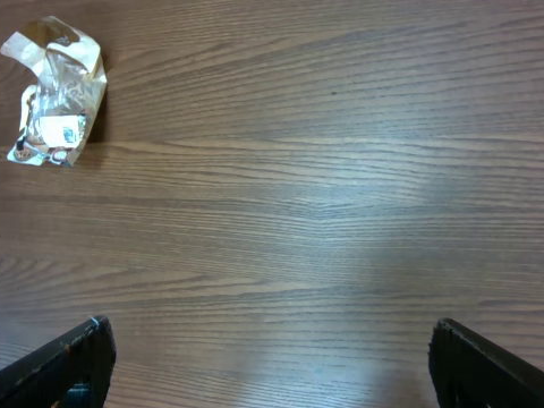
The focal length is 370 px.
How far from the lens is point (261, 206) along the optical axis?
43.0 cm

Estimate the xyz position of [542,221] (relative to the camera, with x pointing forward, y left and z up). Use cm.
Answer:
(35.6, -26.3, -1.7)

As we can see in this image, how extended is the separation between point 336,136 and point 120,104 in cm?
28.7

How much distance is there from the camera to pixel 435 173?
38.2 centimetres

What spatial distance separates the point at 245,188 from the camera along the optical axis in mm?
436

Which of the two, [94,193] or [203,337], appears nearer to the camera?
[203,337]

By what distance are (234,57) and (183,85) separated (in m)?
0.07

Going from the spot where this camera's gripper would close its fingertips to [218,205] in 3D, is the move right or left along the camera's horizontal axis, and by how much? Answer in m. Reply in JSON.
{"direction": "left", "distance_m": 0.064}

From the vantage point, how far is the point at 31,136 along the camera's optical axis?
0.46 metres

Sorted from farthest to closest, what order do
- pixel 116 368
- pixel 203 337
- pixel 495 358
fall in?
1. pixel 116 368
2. pixel 203 337
3. pixel 495 358

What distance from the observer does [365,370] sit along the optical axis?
0.40 meters

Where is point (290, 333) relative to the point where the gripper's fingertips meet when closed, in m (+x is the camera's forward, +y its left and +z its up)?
(0.322, -0.022, -0.113)

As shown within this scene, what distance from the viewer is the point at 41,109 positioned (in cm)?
46.0

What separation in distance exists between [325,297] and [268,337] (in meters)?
0.08

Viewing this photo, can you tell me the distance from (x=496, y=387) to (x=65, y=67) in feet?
1.82

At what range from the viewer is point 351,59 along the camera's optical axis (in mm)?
408

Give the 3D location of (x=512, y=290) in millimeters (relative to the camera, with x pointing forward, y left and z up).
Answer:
(361, -237, -85)

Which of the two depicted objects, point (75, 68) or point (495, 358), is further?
point (75, 68)

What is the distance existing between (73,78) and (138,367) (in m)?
0.38

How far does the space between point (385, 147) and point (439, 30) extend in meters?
0.14

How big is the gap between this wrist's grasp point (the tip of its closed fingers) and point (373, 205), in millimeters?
324

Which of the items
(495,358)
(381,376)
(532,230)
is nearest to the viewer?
(495,358)

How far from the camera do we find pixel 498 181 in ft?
1.21

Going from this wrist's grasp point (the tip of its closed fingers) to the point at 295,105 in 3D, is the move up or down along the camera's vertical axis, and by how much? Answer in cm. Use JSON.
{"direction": "up", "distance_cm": 14.7}

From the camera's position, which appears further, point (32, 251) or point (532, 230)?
point (32, 251)

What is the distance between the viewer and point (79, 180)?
1.631 ft

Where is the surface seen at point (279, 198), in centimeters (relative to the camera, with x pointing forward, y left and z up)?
(42.5, -0.8, 0.6)
